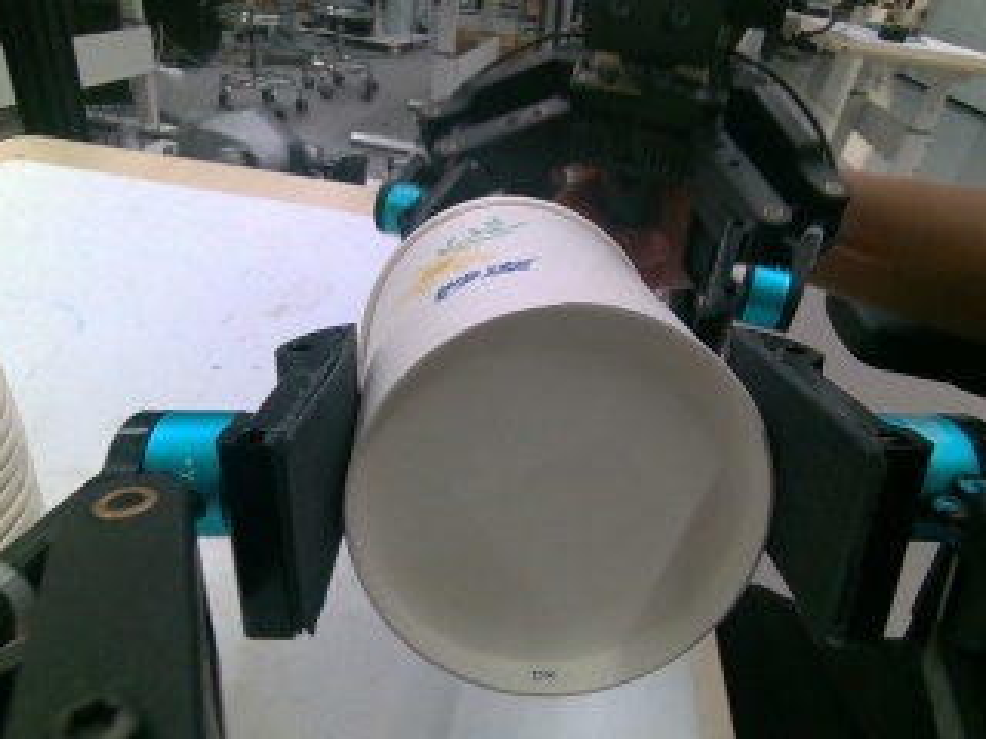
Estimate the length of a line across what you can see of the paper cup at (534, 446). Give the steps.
Physical span ≈ 5.2 cm
Edges: (361, 430), (769, 469)
Span in pixels = √((769 − 361)² + (469 − 430)²) = 410 px
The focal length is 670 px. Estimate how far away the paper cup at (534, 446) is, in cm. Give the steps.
Distance = focal length × physical span ÷ span in pixels = 670 × 5.2 ÷ 410 = 8.5 cm
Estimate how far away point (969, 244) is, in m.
0.31
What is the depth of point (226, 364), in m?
0.34
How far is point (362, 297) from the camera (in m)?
0.41
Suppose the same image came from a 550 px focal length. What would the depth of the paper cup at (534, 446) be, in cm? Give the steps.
Distance = focal length × physical span ÷ span in pixels = 550 × 5.2 ÷ 410 = 7.0 cm
